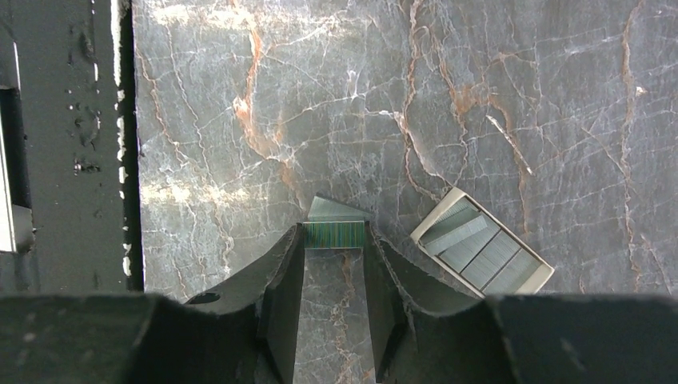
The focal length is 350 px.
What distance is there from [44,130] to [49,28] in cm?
4.0

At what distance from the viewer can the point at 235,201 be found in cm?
15.0

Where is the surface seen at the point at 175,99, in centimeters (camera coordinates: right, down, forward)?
(-6.6, -3.8, 14.0)

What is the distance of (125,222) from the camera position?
0.490 ft

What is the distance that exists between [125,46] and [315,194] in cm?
9.6

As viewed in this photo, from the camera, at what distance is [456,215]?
0.15m

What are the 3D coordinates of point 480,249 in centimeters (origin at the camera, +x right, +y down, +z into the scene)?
(6.3, 2.5, 15.1)

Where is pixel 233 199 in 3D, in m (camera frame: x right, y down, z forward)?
(-0.045, 0.003, 0.150)

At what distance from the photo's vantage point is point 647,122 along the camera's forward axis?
0.15 metres

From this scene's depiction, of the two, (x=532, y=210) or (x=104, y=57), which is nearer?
(x=104, y=57)

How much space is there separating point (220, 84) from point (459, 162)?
106 mm

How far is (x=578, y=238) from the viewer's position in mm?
160

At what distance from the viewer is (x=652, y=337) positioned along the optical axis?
32 millimetres

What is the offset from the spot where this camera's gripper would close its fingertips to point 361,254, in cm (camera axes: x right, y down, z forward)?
(1.3, 1.1, 0.7)

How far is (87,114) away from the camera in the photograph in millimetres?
140

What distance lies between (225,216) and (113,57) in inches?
3.02

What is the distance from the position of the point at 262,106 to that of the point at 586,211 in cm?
15.2

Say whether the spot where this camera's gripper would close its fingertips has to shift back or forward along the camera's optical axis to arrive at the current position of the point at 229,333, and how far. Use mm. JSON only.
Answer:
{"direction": "back", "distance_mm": 103}

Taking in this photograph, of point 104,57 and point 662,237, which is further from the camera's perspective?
point 662,237

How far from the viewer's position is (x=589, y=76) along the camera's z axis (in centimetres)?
14.5

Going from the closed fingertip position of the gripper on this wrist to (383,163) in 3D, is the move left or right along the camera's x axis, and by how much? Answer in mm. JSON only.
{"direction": "right", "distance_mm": 21}

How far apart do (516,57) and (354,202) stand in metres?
0.09

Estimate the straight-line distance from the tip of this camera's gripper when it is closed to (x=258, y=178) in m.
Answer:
0.04

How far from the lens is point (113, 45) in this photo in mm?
134
